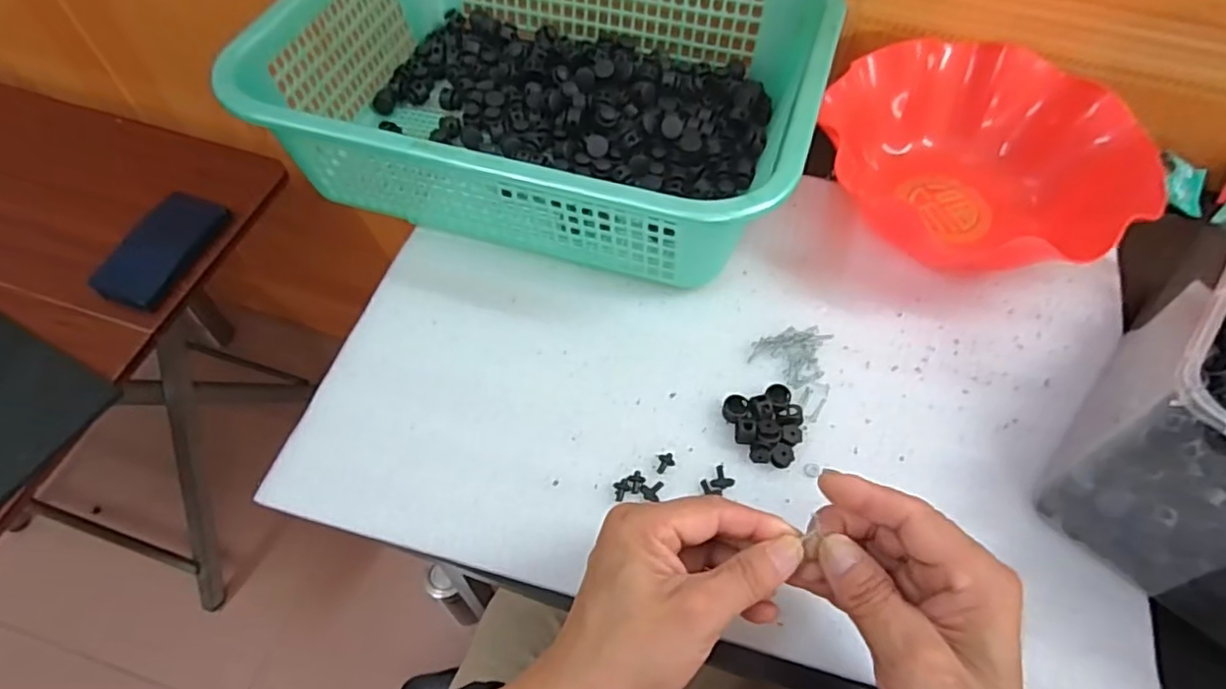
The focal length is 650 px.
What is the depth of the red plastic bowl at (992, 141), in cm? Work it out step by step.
Edges: (834, 156), (1160, 154)
Actual size ≈ 24.5 cm
Size in pixels = sqrt((1160 - 834)^2 + (156 - 154)^2) = 326 px
Depth = focal length * actual size / size in pixels = 650 * 24.5 / 326 = 48.8 cm
